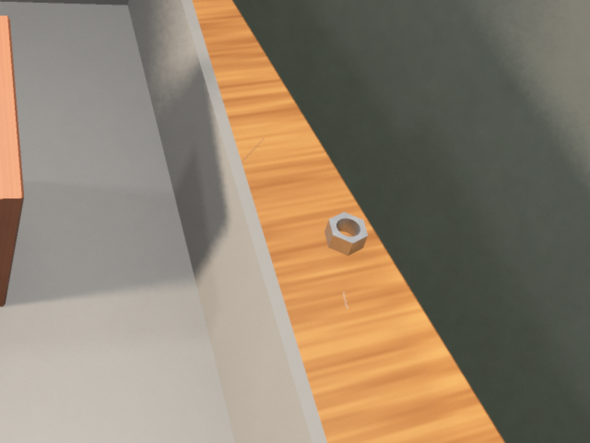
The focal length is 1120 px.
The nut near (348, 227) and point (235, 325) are 11.0 centimetres apart.
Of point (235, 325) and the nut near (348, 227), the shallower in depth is point (235, 325).
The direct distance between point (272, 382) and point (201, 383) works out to 6.6 centimetres.
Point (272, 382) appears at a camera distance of 36.2 centimetres.
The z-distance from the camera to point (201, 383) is 42.1 centimetres.
